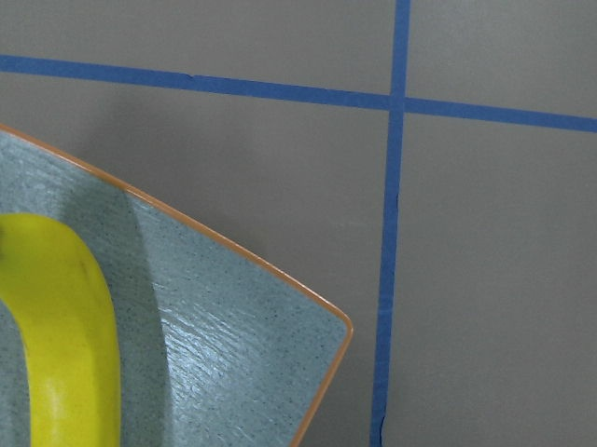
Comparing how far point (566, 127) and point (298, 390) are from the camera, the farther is point (566, 127).
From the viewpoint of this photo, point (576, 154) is 30.7 cm away.
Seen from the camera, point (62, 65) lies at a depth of 26.3 cm.
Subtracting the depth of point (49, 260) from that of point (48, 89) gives 8.3 cm.
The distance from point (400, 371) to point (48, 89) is 28.5 cm.
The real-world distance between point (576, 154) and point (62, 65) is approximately 34.7 cm.
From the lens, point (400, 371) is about 28.9 cm away.
